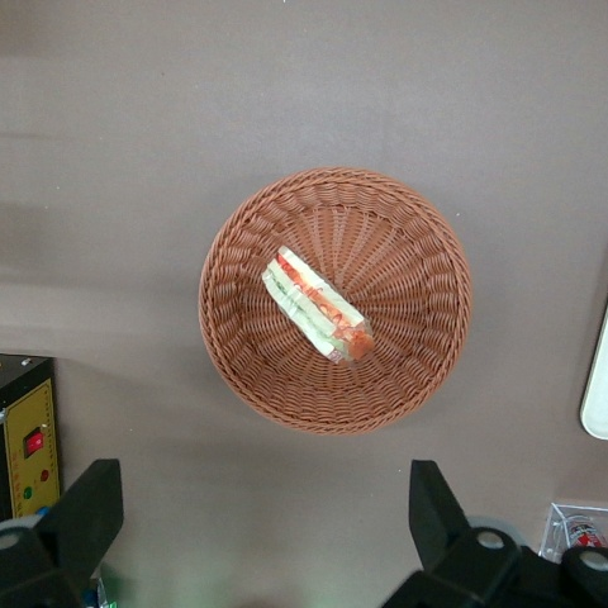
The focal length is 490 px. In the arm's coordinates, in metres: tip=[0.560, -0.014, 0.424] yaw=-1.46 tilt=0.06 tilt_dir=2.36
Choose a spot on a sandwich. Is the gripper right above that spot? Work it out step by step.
Sandwich: pixel (318, 307)
Going straight down, the gripper lands at: (307, 294)
Gap right in the image ≈ 0.011 m
Gap up in the image ≈ -0.010 m
Image right, in the arm's axes = (cos(yaw), sin(yaw)) = (cos(-1.46), sin(-1.46)) = (0.111, -0.994)
Image up, in the arm's axes = (-sin(yaw), cos(yaw)) = (0.994, 0.111)
Move = gap right · image right + gap up · image up = 0.011 · (0.111, -0.994) + (-0.010) · (0.994, 0.111) = (-0.009, -0.012) m
Target = tip + move = (0.560, -0.014) + (-0.009, -0.012) = (0.551, -0.026) m
Length of the move = √((-0.009)² + (-0.012)²) = 0.015 m
Lined up (within 0.02 m)? 0.015 < 0.02, so yes
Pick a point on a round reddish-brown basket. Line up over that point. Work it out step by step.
Round reddish-brown basket: pixel (403, 252)
Going straight down, the gripper lands at: (307, 294)
Gap right in the image ≈ 0.107 m
Gap up in the image ≈ 0.035 m
Image right, in the arm's axes = (cos(yaw), sin(yaw)) = (cos(-1.46), sin(-1.46)) = (0.111, -0.994)
Image up, in the arm's axes = (-sin(yaw), cos(yaw)) = (0.994, 0.111)
Move = gap right · image right + gap up · image up = 0.107 · (0.111, -0.994) + 0.035 · (0.994, 0.111) = (0.047, -0.102) m
Target = tip + move = (0.560, -0.014) + (0.047, -0.102) = (0.607, -0.116) m
Length of the move = √(0.047² + (-0.102)²) = 0.112 m
Already lined up (within 0.02 m)? 0.112 ≥ 0.02, so no
